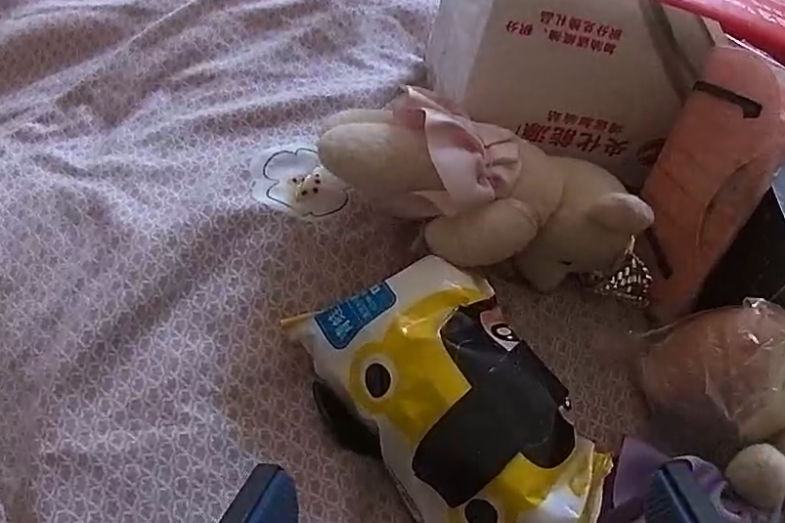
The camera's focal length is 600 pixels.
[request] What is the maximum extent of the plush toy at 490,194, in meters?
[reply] My estimate is 0.095 meters.
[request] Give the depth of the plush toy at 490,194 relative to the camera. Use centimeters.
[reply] It's about 16.1 centimeters away.
